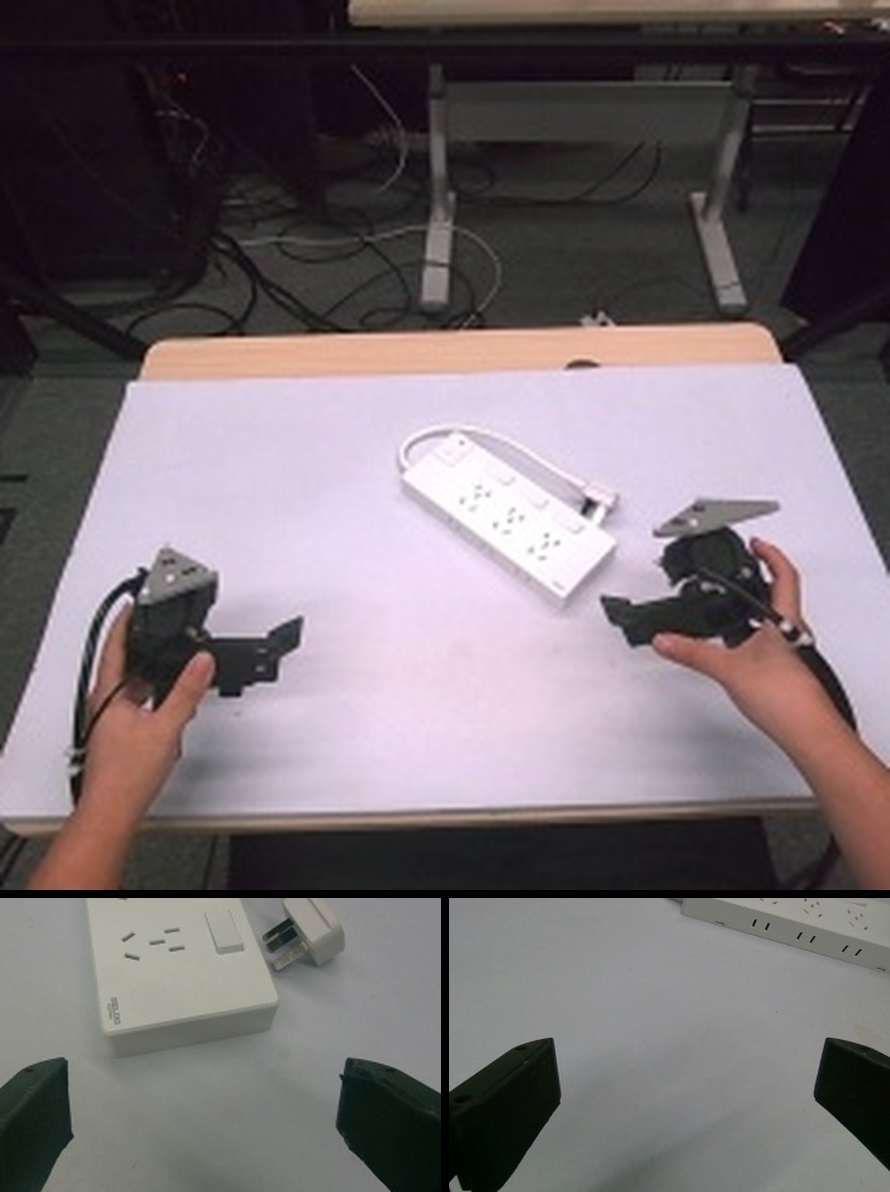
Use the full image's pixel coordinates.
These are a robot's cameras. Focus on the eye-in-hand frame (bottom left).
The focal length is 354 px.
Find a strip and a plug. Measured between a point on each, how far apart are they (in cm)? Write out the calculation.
Strip: pixel (177, 958), depth ≈ 17.8 cm
Plug: pixel (307, 934), depth ≈ 17.8 cm
Difference across the image ≈ 6.7 cm
Depth difference = 17.8 - 17.8 = 0.0 cm
Distance = √(difference across the image² + depth difference²) = √(6.7² + 0.0²) = 6.7 cm
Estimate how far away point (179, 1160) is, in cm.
15.9
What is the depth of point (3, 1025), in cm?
19.2
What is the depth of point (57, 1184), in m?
0.16
